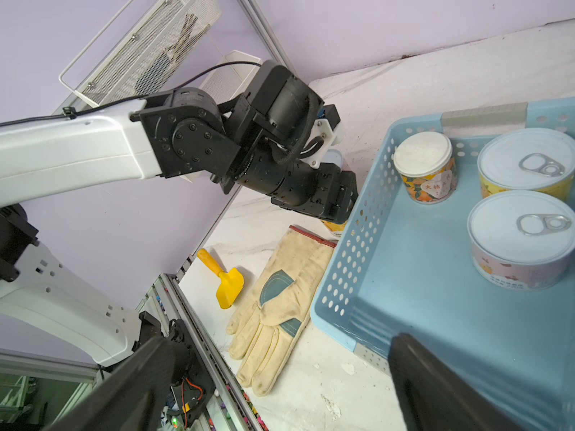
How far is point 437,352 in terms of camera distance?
274 mm

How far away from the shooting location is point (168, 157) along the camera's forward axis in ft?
0.705

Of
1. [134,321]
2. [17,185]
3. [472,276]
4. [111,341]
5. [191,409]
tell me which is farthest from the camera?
[191,409]

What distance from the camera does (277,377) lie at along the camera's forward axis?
0.361 metres

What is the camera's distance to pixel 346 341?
9.87 inches

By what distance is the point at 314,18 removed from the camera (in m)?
0.606

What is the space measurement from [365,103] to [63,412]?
109.6 centimetres

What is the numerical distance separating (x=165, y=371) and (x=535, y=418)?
30.2cm

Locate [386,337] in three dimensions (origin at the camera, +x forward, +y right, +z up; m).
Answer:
(0.307, 0.121, -0.140)

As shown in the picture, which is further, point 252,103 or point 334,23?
point 334,23

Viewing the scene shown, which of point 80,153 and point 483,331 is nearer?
point 80,153

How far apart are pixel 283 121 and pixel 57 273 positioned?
0.322 m

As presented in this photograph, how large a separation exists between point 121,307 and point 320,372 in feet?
1.008

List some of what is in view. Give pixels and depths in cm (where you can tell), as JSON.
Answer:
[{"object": "plain-lid tin", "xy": [423, 157], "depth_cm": 31.6}, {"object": "yellow ring-pull tin", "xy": [528, 161]}, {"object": "pink ring-pull tin", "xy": [523, 239]}]

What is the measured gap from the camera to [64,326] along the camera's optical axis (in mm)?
300

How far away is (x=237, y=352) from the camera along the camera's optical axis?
0.406 meters

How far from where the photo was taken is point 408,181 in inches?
13.32

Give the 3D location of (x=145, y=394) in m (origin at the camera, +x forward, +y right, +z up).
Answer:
(0.080, -0.048, -0.056)
